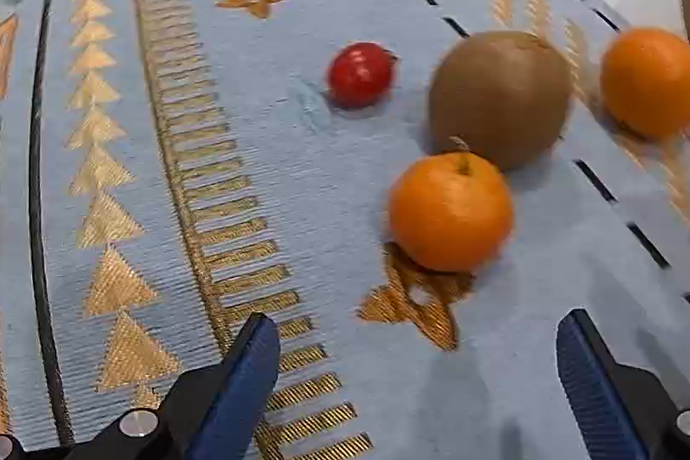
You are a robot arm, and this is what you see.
How wide is the cherry tomato at (361, 72), for grasping purposes (cm)?
It's about 2.8 centimeters across.
What's the z-distance of the orange at (653, 83) from the camera (cm)?
Approximately 22.8 centimeters.
Along the viewing direction, how far away is the cherry tomato at (361, 72) (cm)?
21.8 centimeters from the camera.
